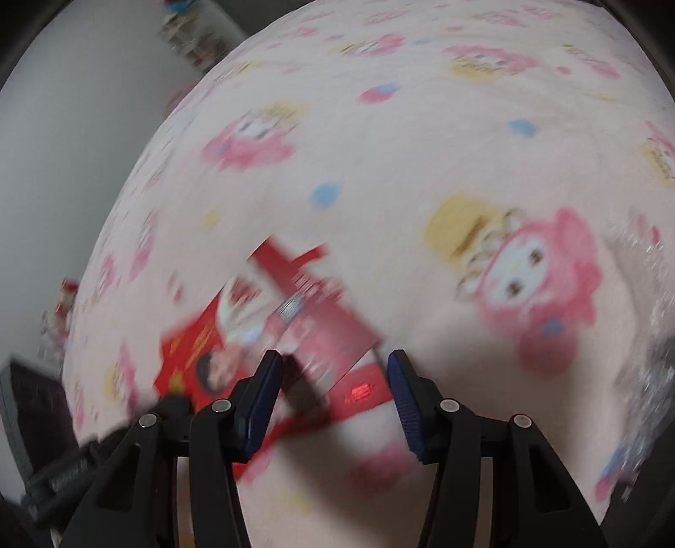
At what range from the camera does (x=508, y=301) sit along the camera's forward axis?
9.9 cm

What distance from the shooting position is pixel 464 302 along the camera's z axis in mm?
107

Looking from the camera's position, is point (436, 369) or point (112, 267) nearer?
point (436, 369)

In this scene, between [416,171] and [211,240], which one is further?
[211,240]

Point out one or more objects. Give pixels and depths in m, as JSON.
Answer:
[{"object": "blanket", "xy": [379, 147], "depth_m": 0.151}]

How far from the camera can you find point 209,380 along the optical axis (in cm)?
14.3

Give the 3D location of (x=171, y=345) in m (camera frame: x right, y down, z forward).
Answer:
(-0.125, 0.043, 0.169)

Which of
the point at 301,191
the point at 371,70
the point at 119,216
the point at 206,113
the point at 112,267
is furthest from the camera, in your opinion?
the point at 119,216

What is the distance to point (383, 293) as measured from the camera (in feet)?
0.40

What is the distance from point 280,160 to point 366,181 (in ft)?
0.22

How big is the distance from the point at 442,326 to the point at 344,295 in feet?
0.16

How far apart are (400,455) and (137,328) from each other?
0.25 metres

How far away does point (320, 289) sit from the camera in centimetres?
13.3

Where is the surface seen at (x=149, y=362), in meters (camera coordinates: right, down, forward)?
(-0.162, 0.065, 0.180)

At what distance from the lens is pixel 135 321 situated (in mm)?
205

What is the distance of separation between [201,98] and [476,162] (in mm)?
590

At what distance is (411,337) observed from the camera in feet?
0.36

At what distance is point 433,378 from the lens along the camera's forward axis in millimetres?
102
